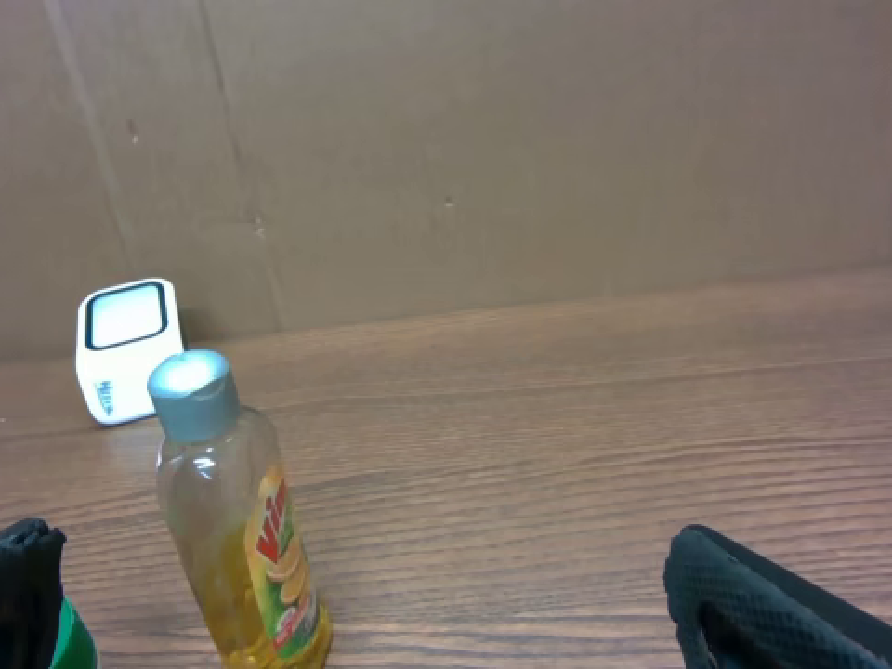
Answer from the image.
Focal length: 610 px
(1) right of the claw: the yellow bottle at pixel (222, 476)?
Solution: no
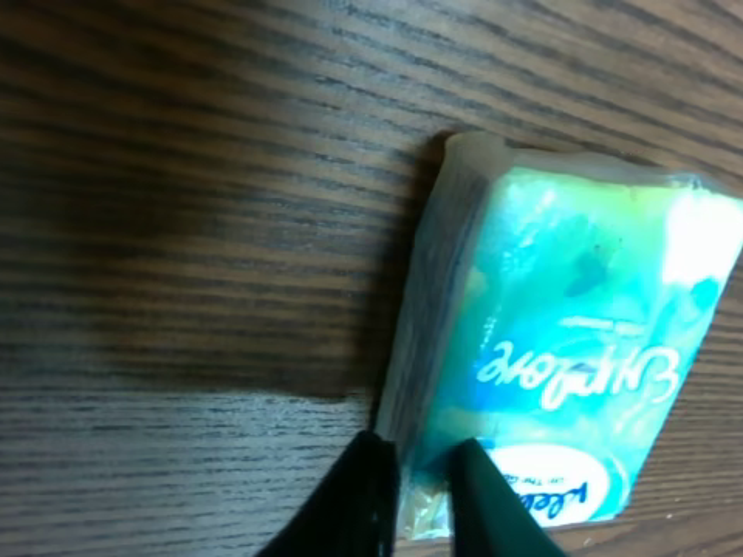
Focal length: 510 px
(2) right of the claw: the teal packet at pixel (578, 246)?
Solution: yes
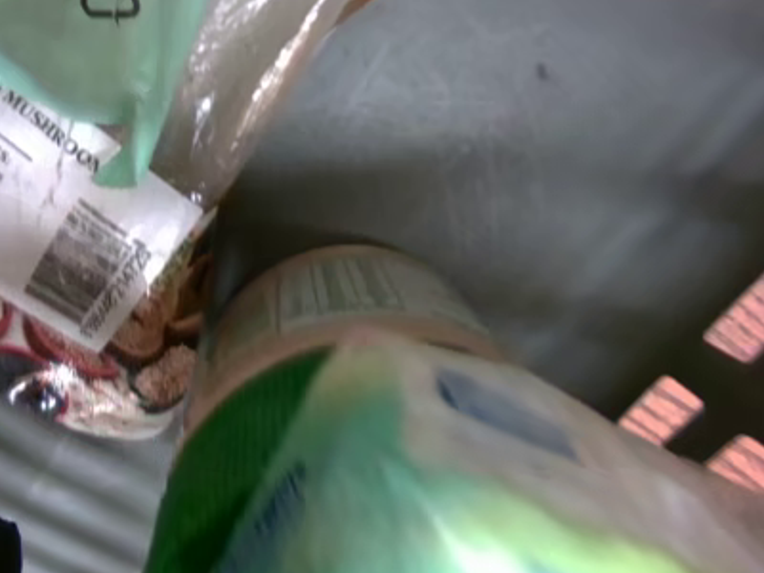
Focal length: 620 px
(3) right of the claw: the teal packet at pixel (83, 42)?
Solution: no
